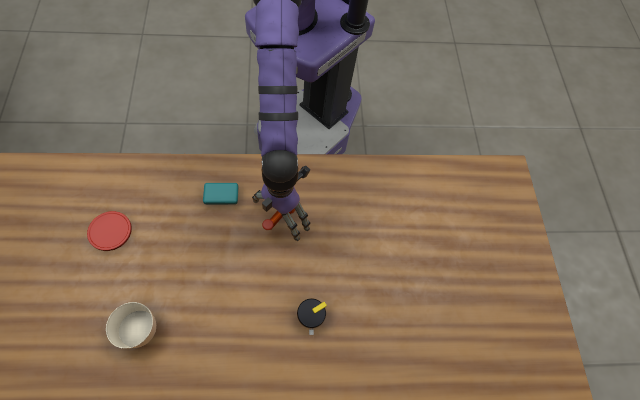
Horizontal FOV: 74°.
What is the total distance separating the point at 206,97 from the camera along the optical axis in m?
2.23

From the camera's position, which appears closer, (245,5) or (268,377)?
(268,377)

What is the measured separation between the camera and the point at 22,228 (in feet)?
3.48

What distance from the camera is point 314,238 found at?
1.10 meters

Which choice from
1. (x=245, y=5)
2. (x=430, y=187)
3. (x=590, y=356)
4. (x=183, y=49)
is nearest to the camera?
(x=430, y=187)

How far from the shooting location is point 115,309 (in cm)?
93.9

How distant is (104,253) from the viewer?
1.05m

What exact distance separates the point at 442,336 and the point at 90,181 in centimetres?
98.3

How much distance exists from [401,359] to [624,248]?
1.65 meters

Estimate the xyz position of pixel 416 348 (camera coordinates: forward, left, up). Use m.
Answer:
(1.006, -0.228, -0.351)

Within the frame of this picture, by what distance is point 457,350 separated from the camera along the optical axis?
1.01 metres

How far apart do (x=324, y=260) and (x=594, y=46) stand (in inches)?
98.79

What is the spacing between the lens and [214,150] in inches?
82.68

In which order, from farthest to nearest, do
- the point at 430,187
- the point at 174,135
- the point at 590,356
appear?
the point at 174,135 > the point at 590,356 > the point at 430,187

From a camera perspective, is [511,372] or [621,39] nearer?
[511,372]

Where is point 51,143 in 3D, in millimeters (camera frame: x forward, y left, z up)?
(2051, 1293, 272)

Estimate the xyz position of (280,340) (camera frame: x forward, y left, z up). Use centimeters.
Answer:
(99.2, 9.2, -32.7)

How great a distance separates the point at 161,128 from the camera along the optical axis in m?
2.13

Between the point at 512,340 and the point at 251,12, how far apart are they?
1145mm

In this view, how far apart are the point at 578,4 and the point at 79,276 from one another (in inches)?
125.67

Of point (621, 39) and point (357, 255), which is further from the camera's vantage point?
point (621, 39)

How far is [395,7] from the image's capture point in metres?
2.62

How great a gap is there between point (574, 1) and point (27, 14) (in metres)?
3.32
